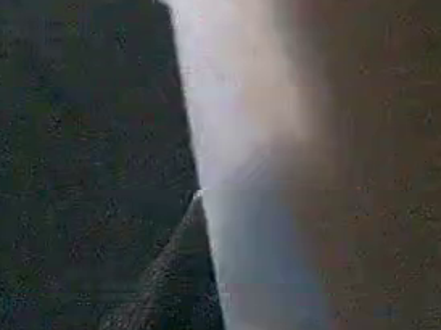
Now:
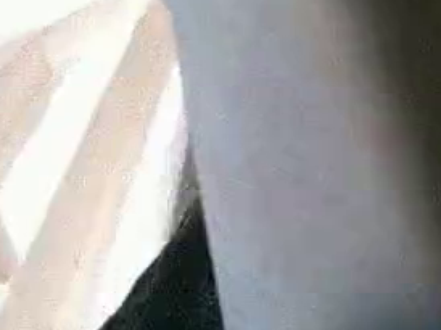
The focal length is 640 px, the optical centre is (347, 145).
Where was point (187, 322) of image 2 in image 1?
on the gripper
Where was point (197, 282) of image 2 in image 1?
on the gripper
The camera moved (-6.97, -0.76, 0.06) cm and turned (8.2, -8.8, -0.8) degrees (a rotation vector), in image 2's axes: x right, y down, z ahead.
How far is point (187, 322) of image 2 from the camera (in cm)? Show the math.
Same point in image 1: it moves with the camera, so can't triangulate
Estimated depth ≈ 7.7 cm
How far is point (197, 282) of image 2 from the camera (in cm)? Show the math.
Same point in image 1: it moves with the camera, so can't triangulate
Estimated depth ≈ 8.2 cm
